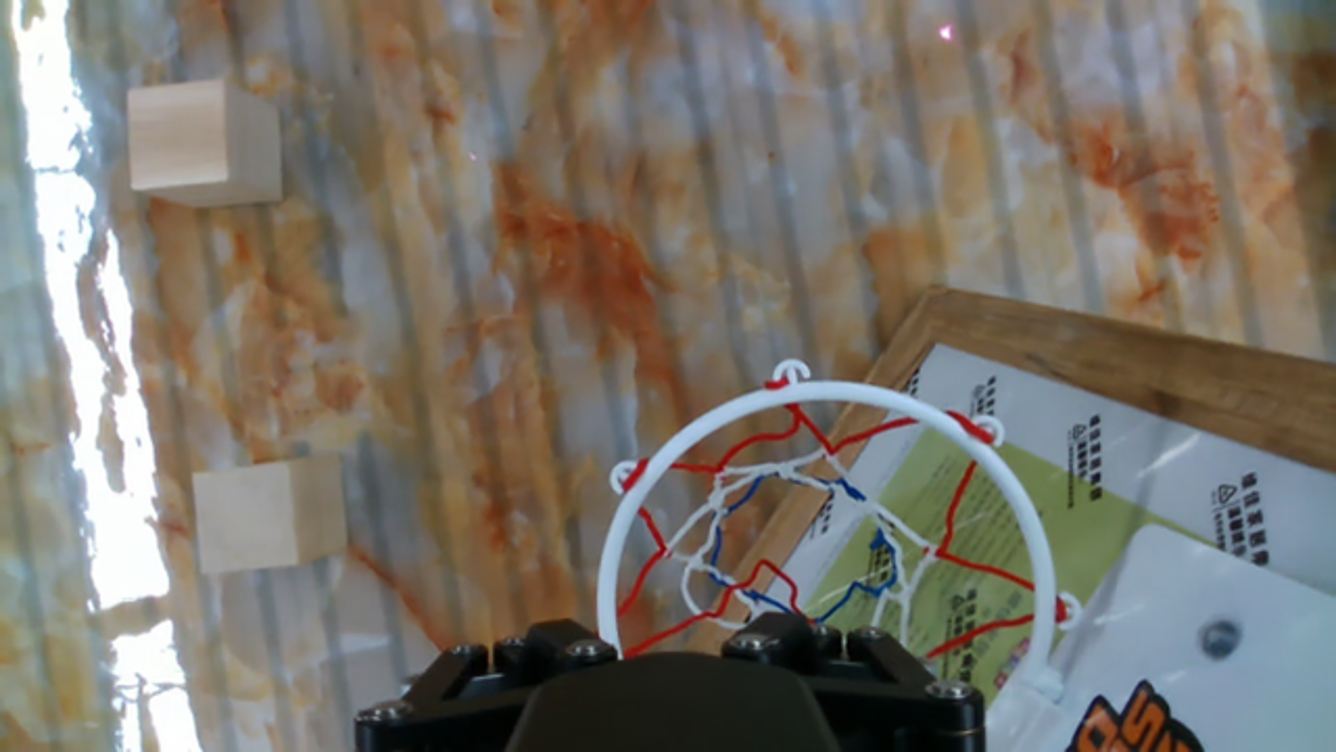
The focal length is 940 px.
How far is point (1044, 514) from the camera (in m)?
0.366
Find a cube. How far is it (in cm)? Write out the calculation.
Position in the image: (205, 153)
Endpoints: (201, 82), (207, 206)
Size in pixels = sqrt((207 - 201)**2 + (206 - 82)**2) = 124 px
Physical size ~ 7.0 cm
Depth = focal length * physical size / size in pixels = 940 * 7.0 / 124 = 53.1 cm
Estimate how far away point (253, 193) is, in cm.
56.7
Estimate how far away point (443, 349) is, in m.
0.584
